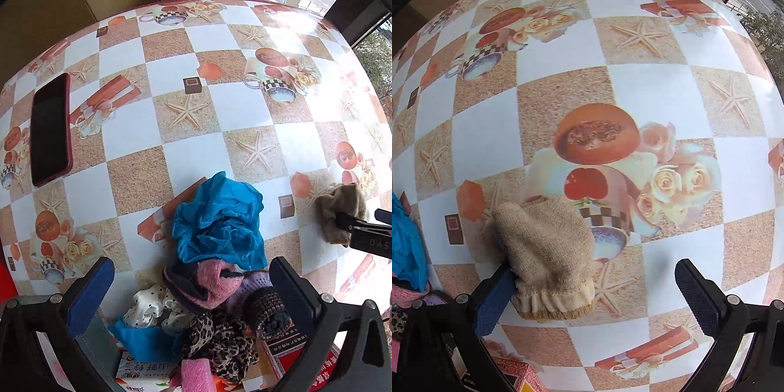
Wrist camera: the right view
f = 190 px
the beige knit sock @ (547,249) observed depth	10 cm
depth at pixel (749,163)	10 cm
Euclidean pixel (749,163)–pixel (508,130)	18 cm
pixel (482,291) depth	7 cm
pixel (537,137)–the beige knit sock @ (547,249) distance	7 cm
range to pixel (643,114)	11 cm
camera depth of pixel (723,184)	11 cm
depth of pixel (537,137)	12 cm
